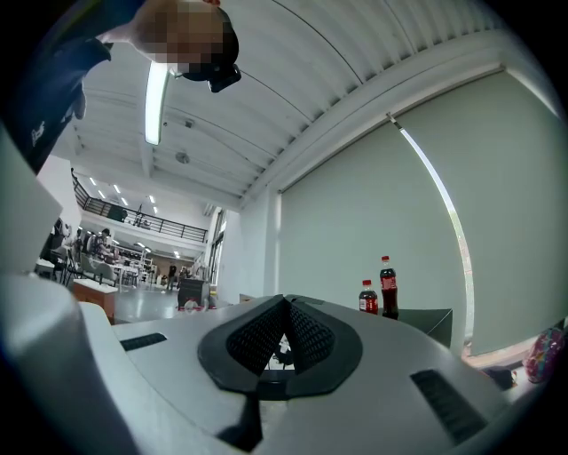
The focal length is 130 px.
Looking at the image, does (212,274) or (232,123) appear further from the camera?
(212,274)

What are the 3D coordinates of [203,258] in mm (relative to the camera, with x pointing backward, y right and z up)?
(-5989, -4079, -1422)

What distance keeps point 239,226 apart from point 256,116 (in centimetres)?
194.6

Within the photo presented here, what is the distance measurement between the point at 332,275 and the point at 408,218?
72.7 centimetres

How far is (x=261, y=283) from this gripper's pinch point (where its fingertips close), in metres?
1.535

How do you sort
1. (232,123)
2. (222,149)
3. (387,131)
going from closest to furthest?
(387,131), (232,123), (222,149)

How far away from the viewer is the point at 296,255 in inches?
57.01

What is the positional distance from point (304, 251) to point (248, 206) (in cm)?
159.3

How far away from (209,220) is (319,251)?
6898 mm

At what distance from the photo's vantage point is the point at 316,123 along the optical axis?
4.169 ft

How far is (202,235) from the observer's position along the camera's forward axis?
20.472ft

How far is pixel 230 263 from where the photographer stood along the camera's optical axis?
2.530 m

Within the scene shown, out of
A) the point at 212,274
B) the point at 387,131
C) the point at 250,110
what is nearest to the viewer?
the point at 387,131

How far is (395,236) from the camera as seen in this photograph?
0.757 m

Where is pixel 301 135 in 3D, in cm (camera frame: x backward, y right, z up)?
(-144.5, 19.4, 116.1)

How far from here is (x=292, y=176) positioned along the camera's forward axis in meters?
1.782

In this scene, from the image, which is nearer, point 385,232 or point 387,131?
point 385,232

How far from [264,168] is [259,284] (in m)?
1.699

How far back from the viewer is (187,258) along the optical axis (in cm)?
624.6

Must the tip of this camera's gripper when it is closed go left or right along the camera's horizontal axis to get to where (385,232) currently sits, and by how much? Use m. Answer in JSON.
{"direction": "right", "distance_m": 0.712}

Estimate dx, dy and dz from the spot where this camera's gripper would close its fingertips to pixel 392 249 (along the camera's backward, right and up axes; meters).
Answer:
(-0.647, 0.726, -0.079)

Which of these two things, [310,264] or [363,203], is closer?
[363,203]

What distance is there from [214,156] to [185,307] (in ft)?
7.564

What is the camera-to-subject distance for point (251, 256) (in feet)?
6.116

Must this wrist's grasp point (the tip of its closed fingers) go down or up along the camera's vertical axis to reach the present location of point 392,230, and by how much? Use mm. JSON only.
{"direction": "up", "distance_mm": 46}

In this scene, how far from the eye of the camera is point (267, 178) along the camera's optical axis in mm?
1973

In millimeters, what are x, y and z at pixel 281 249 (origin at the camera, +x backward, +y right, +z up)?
(-1686, -48, -250)
